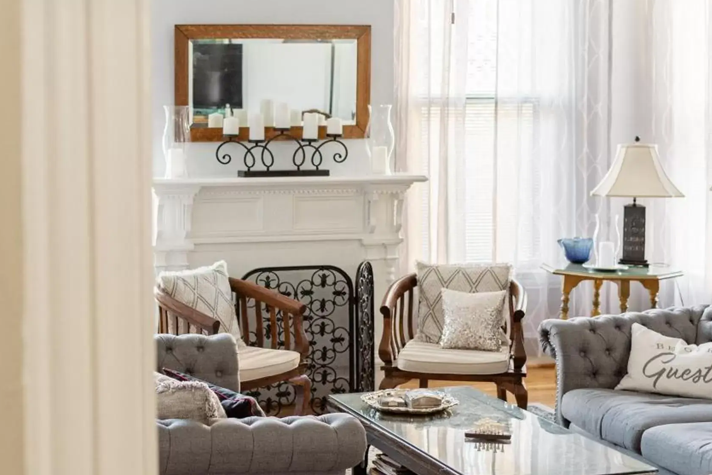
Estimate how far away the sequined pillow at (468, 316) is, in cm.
588.3
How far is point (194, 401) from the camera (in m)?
3.430
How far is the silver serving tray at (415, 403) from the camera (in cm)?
469.1
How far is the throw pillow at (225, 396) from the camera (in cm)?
371.1
